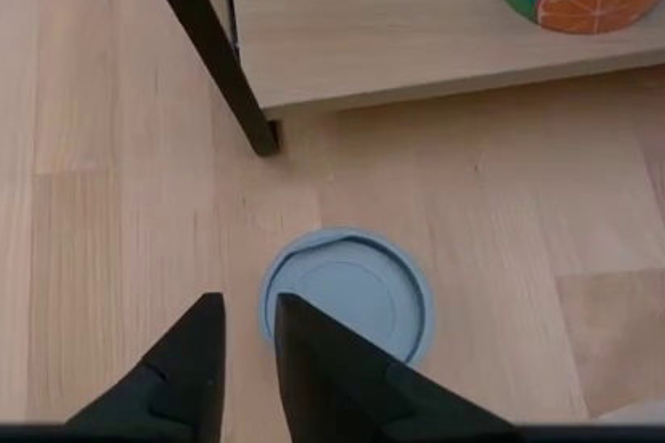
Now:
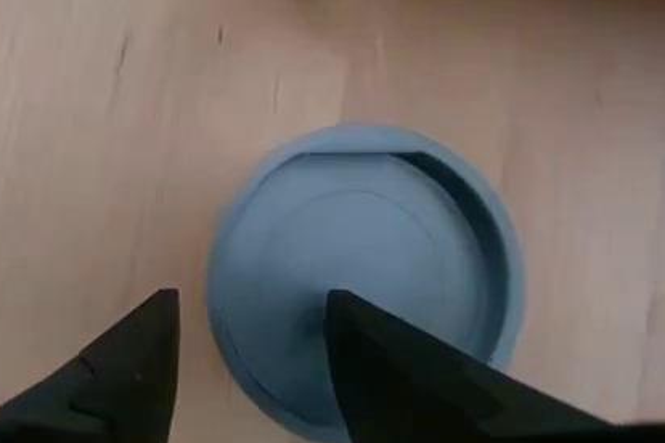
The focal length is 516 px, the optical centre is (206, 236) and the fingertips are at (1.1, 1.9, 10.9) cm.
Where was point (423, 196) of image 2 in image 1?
[372, 259]
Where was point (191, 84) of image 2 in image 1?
[234, 230]
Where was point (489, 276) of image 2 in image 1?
[417, 298]
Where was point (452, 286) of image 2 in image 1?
[399, 306]
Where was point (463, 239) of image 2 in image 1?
[400, 278]
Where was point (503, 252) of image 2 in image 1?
[418, 284]
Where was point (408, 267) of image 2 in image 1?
[368, 298]
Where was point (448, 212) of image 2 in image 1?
[389, 265]
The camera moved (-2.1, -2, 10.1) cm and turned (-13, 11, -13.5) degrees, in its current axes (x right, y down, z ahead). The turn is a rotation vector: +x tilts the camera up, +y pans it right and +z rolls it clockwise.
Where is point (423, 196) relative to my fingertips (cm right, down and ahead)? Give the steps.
In image 1: (372, 259)
Lens distortion: small
Without the rotation = (372, 259) rotated by (13, -11, 13.5) degrees = (273, 169)
Shift in x = 273 - 423 = -150 px
Pixels from centre = 273 - 206 = 67 px
Depth = (focal length × move right - pixels from centre × move ahead) / shift = (516 × (-2.1) - 67 × 10.1) / (-150) = (-1083.6 - 676.7) / (-150) = -1760.3 / (-150) = 11.7 cm
Right of the camera = (x - centre x) × depth / focal length = (423 - 206) × 11.7 / 516 = 4.9 cm
Down from the camera = (y - centre y) × depth / focal length = (196 - 236) × 11.7 / 516 = -0.9 cm
Offset = (right, down, depth) - fingertips = (4.9, -0.9, 11.7) - (1.1, 1.9, 10.9) = (3.8, -2.8, 0.8) cm
Is that point where the fingertips would close? no
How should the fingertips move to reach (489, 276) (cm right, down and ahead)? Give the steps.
In image 1: (417, 298)
Lens distortion: small
Without the rotation = (417, 298) rotated by (13, -11, 13.5) degrees = (302, 214)
Shift in x = 302 - 489 = -187 px
Pixels from centre = 302 - 206 = 96 px
Depth = (focal length × move right - pixels from centre × move ahead) / shift = (516 × (-2.1) - 96 × 10.1) / (-187) = (-1083.6 - 969.6) / (-187) = -2053.2 / (-187) = 11.0 cm
Right of the camera = (x - centre x) × depth / focal length = (489 - 206) × 11.0 / 516 = 6.0 cm
Down from the camera = (y - centre y) × depth / focal length = (276 - 236) × 11.0 / 516 = 0.9 cm
Offset = (right, down, depth) - fingertips = (6.0, 0.9, 11.0) - (1.1, 1.9, 10.9) = (4.9, -1.0, 0.1) cm
Is that point where the fingertips would close? no
